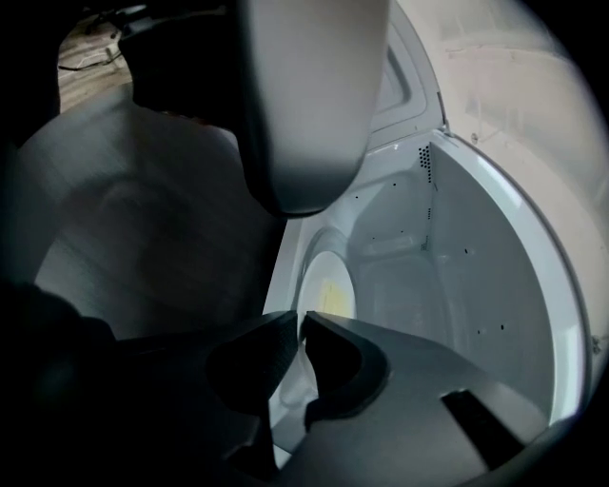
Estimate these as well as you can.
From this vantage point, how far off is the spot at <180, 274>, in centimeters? about 10.0 centimeters
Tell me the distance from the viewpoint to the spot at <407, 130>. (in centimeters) about 13.6 centimeters
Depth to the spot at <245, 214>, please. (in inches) about 7.0 inches
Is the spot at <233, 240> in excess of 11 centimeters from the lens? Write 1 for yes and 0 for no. 1
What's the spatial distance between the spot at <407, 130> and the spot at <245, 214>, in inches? about 9.6 inches
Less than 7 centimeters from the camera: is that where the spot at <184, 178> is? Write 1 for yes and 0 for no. 0
